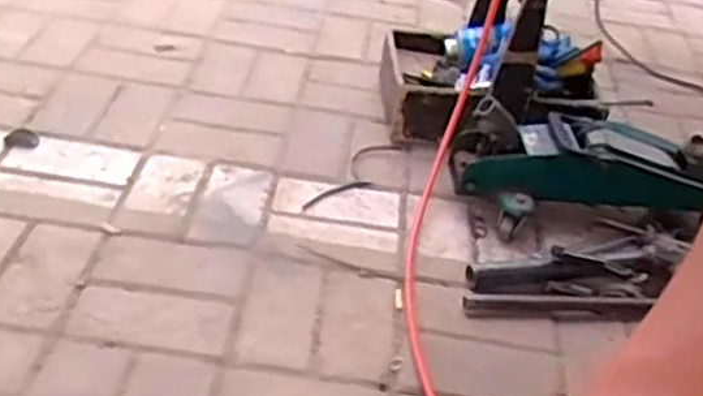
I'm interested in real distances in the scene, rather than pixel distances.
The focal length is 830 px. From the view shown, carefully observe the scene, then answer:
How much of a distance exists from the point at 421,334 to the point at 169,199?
1.319 feet

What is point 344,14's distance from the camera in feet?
5.366

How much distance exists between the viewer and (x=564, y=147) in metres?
1.148

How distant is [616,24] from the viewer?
67.63 inches

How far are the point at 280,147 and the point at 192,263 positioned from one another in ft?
0.911

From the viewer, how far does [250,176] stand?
1.207 m

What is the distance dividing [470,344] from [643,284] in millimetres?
267

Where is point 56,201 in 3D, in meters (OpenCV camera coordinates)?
(-0.401, 0.005, 1.121)

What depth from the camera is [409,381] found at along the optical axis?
0.936 metres

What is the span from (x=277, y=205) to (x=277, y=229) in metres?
0.065

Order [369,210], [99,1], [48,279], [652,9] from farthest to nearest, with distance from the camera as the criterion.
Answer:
1. [652,9]
2. [99,1]
3. [369,210]
4. [48,279]

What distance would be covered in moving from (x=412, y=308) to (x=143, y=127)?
21.04 inches

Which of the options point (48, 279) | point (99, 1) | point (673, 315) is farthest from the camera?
point (99, 1)

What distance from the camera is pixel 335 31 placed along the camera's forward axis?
157.5 centimetres

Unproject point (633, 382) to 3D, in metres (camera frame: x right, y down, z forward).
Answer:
(0.085, 0.056, 0.250)

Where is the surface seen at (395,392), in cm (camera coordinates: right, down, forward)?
(4.9, 21.9, 92.4)

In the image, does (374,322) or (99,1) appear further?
(99,1)

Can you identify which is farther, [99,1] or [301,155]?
[99,1]

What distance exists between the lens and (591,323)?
3.448 feet

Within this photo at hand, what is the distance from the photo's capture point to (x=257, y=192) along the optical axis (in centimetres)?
118.3

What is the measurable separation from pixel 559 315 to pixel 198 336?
450 mm

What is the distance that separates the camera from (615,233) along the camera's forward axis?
121.9 centimetres

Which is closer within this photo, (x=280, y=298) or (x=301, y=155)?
(x=280, y=298)
